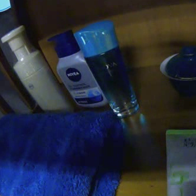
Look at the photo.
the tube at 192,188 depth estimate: 9.4 cm
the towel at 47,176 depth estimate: 14.7 cm
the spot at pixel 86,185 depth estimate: 14.0 cm
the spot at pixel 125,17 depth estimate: 28.9 cm
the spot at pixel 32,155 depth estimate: 17.5 cm
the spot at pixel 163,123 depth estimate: 21.5 cm
